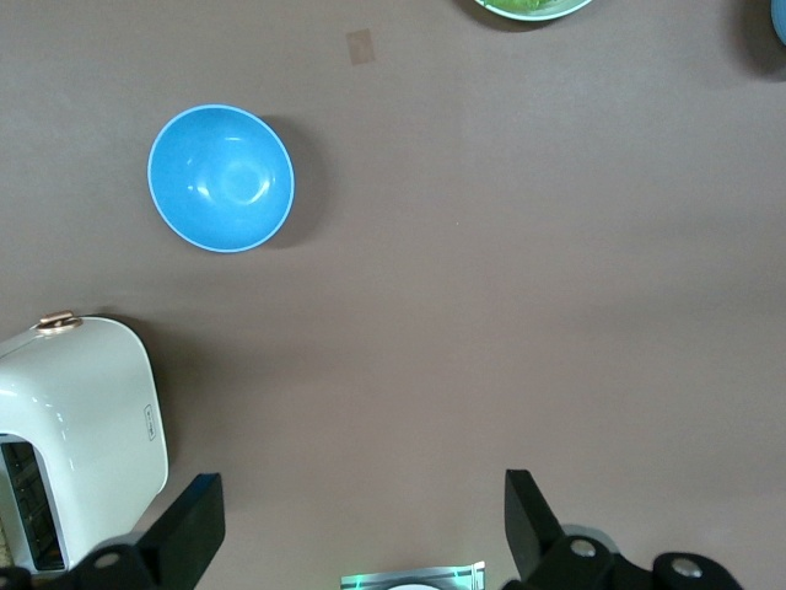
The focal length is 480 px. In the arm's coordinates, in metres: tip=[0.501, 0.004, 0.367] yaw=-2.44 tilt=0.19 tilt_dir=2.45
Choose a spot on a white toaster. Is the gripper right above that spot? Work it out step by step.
White toaster: pixel (82, 445)
Where the gripper would land: (375, 262)
Gap right in the picture ~ -0.260 m
Gap up in the picture ~ -0.128 m
Picture right, in the arm's axes = (cos(yaw), sin(yaw)) = (cos(-2.44), sin(-2.44)) = (-0.764, -0.645)
Picture up, in the arm's axes = (-sin(yaw), cos(yaw)) = (0.645, -0.764)
Move = gap right * picture right + gap up * picture up = -0.260 * (-0.764, -0.645) + (-0.128) * (0.645, -0.764) = (0.116, 0.265) m
Target = tip + move = (0.501, 0.004) + (0.116, 0.265) = (0.617, 0.269) m
Distance to move = sqrt(0.116**2 + 0.265**2) = 0.289 m
Lined up (within 0.02 m)? 0.289 >= 0.02, so no
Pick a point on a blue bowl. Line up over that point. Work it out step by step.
Blue bowl: pixel (219, 166)
Where the gripper would land: (375, 262)
Gap right in the picture ~ -0.153 m
Gap up in the picture ~ 0.106 m
Picture right, in the arm's axes = (cos(yaw), sin(yaw)) = (cos(-2.44), sin(-2.44)) = (-0.764, -0.645)
Picture up, in the arm's axes = (-sin(yaw), cos(yaw)) = (0.645, -0.764)
Move = gap right * picture right + gap up * picture up = -0.153 * (-0.764, -0.645) + 0.106 * (0.645, -0.764) = (0.185, 0.018) m
Target = tip + move = (0.501, 0.004) + (0.185, 0.018) = (0.686, 0.022) m
Distance to move = sqrt(0.185**2 + 0.018**2) = 0.186 m
Lined up already (within 0.02 m)? 0.186 >= 0.02, so no
